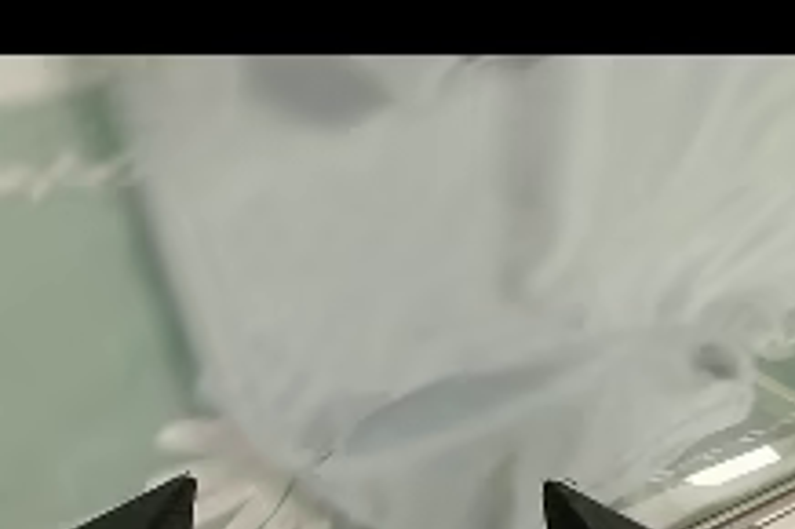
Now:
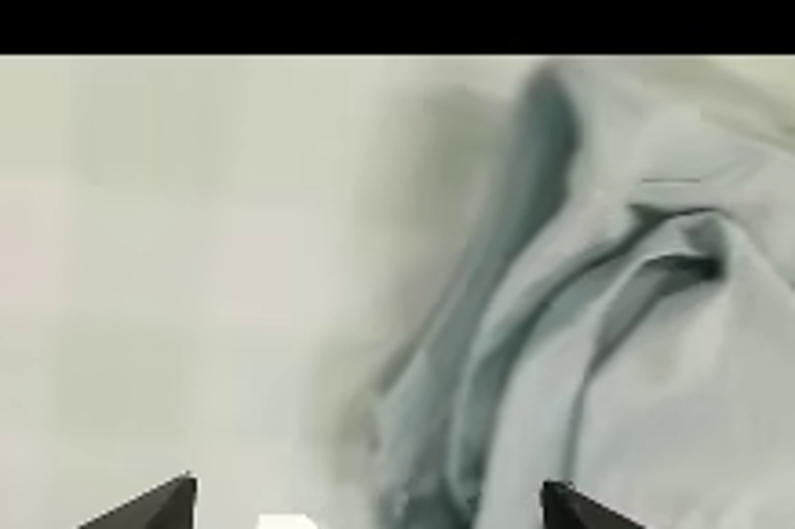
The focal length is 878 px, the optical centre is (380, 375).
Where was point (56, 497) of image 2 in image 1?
out of view
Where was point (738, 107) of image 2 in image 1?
out of view
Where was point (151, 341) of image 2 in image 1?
out of view
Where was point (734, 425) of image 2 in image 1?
out of view
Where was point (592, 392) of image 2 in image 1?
out of view
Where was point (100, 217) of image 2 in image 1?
out of view
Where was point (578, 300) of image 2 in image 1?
out of view
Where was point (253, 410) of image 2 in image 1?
out of view
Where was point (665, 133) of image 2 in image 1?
out of view
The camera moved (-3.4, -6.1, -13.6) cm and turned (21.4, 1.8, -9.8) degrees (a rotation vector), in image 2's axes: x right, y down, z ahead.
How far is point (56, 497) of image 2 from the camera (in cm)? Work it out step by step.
Same point in image 1: out of view, so can't triangulate
Estimated depth ≈ 26.9 cm
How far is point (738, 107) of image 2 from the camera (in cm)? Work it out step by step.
Same point in image 1: out of view, so can't triangulate
Estimated depth ≈ 30.9 cm
